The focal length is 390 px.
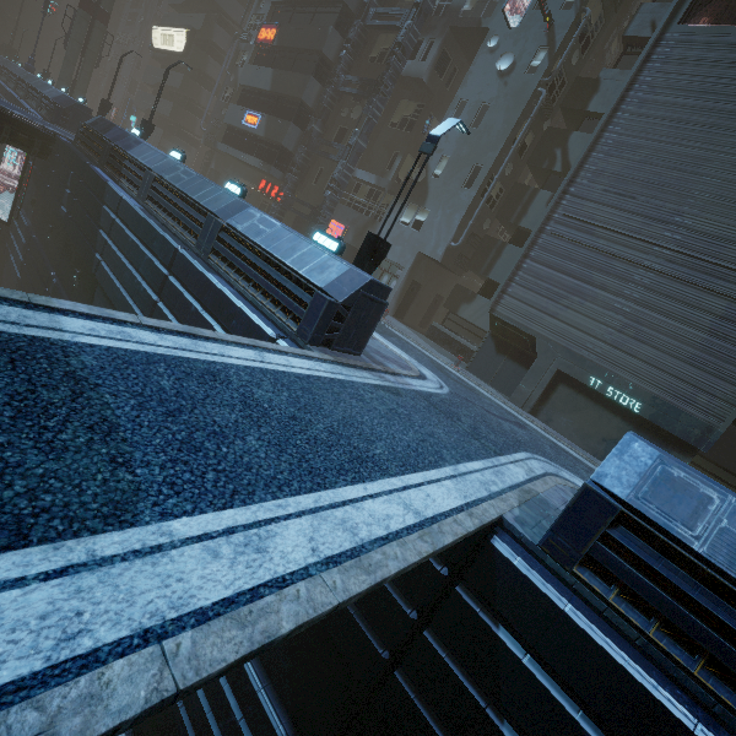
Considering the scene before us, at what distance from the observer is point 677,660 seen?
4.74 meters

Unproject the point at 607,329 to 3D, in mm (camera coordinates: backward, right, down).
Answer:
(-14704, 9088, -1458)

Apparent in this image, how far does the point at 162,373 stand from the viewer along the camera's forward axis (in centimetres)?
479

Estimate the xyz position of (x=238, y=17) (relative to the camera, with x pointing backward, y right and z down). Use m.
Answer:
(-41.70, -13.71, -37.18)

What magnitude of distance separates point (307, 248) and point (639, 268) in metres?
12.3

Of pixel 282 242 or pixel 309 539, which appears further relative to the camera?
pixel 282 242

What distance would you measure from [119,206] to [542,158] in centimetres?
1984

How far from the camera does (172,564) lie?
2659 millimetres

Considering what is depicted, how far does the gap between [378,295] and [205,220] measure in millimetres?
6703

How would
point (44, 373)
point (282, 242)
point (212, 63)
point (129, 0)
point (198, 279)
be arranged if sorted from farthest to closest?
point (129, 0) > point (212, 63) > point (198, 279) > point (282, 242) > point (44, 373)

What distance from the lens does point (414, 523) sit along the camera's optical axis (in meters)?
4.64

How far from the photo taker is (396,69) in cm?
2247

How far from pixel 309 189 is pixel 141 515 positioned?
29.3 meters

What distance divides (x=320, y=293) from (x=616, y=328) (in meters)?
11.8

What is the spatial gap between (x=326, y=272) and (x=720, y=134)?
14894mm

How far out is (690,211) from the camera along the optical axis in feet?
44.6

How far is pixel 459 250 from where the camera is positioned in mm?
22098

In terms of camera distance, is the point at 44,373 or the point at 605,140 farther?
the point at 605,140

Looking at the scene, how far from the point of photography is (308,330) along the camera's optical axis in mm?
9058

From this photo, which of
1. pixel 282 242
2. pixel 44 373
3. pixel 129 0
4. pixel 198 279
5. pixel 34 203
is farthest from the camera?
pixel 129 0

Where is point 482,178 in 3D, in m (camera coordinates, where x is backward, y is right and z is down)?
(-20.22, 5.97, -9.83)

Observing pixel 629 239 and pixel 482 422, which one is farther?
pixel 629 239

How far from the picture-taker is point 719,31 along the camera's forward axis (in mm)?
13649
